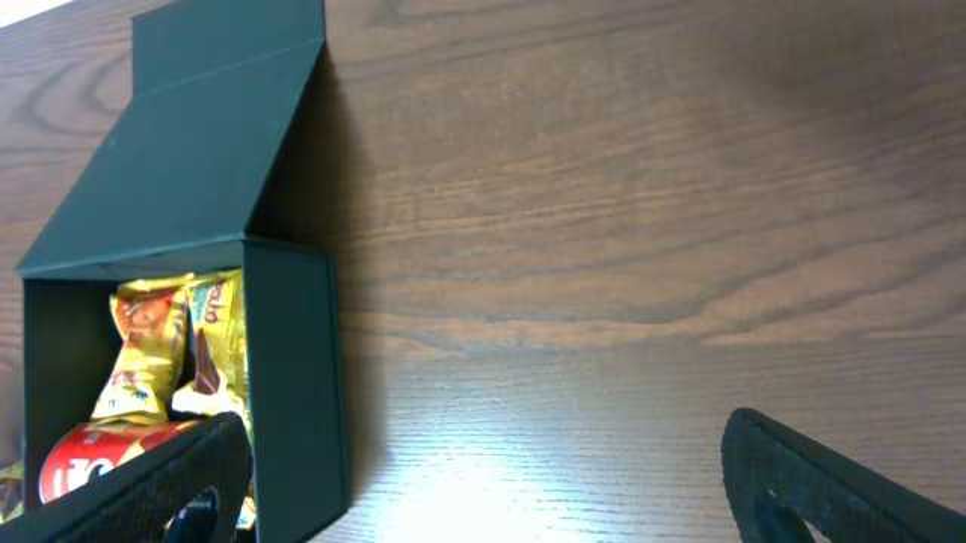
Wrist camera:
(1) From the camera's view, which side of the yellow Apollo packet at (148,302), right or left, is nearer to the gripper? Return JSON.
Solution: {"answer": "right"}
(2) Which of the gripper's sides, right or left, faces away from the yellow Apollo packet at (148,302) from the wrist camera's view? Return JSON.
Solution: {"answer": "right"}
(3) Treated as a south-up map, would the small red can at (98,445) lie to the south of the yellow Apollo packet at (148,302)? Return JSON.
Solution: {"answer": "no"}
